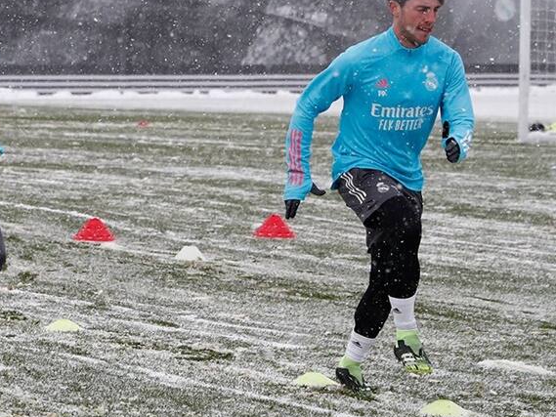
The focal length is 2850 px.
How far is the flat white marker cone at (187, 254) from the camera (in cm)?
2167.2
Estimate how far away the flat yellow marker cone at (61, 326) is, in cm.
1643.7
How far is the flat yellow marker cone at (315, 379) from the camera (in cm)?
1387.1
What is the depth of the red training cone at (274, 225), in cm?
2389.1
